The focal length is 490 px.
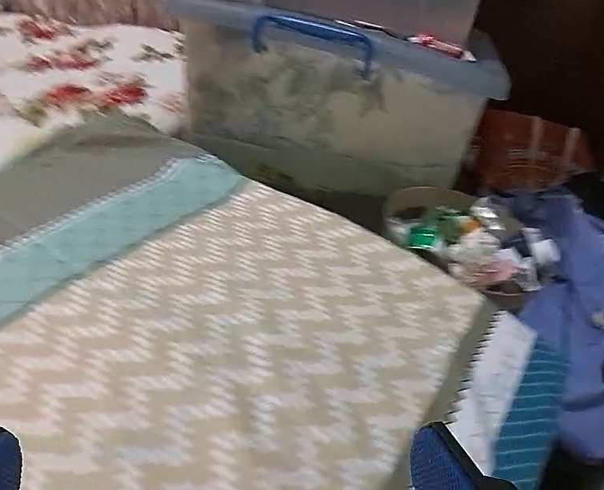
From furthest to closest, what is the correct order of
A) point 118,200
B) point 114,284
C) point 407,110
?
point 407,110 > point 118,200 > point 114,284

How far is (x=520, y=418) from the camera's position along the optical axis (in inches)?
13.01

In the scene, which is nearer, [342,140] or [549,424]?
[549,424]

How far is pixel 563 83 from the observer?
4.037 feet

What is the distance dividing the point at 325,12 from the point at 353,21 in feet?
0.135

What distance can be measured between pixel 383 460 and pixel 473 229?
0.322 meters

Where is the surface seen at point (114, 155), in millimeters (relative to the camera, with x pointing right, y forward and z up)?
(-223, 557, 113)

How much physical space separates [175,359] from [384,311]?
7.05 inches

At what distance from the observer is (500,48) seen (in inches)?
51.11

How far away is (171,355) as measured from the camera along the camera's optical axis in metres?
0.315

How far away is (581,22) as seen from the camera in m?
1.171

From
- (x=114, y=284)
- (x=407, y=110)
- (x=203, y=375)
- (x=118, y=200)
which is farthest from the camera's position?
(x=407, y=110)

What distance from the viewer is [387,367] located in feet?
1.143

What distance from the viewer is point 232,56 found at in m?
0.619

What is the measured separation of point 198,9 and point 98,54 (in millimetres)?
691

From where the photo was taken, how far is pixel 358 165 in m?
0.651

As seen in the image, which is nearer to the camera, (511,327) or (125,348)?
(125,348)

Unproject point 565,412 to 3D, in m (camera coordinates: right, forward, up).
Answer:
(0.420, 0.649, -0.241)

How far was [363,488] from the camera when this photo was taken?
0.850 ft

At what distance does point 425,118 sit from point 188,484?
1.651 feet

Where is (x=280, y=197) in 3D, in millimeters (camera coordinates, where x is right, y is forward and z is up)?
(-22, 519, 50)

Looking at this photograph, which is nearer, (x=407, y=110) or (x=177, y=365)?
(x=177, y=365)

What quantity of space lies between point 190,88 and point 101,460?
56.2cm
